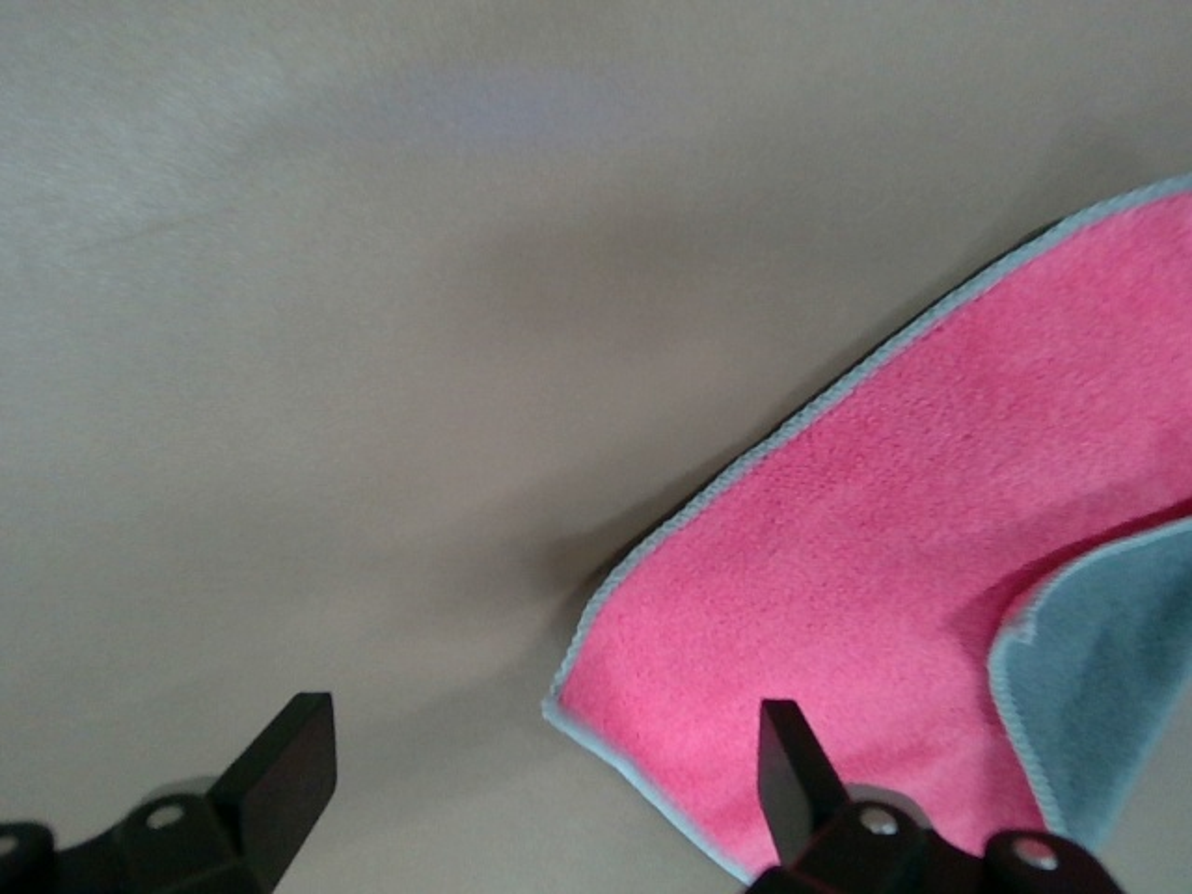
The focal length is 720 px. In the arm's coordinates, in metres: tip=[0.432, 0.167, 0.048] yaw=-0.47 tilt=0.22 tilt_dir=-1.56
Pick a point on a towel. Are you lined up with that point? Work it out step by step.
Towel: at (932, 561)
Where the gripper would land: (543, 591)
Gap right in the picture ≈ 0.124 m
Gap up in the picture ≈ 0.003 m
Picture right, in the arm's axes = (cos(yaw), sin(yaw)) = (cos(-0.47), sin(-0.47)) = (0.892, -0.453)
Picture up, in the arm's axes = (-sin(yaw), cos(yaw)) = (0.453, 0.892)
Move = gap right × picture right + gap up × picture up = 0.124 × (0.892, -0.453) + 0.003 × (0.453, 0.892) = (0.112, -0.053) m
Target = tip + move = (0.432, 0.167) + (0.112, -0.053) = (0.544, 0.114) m
Distance to move = √(0.112² + (-0.053)²) = 0.124 m
Lined up (within 0.02 m)? 0.124 ≥ 0.02, so no
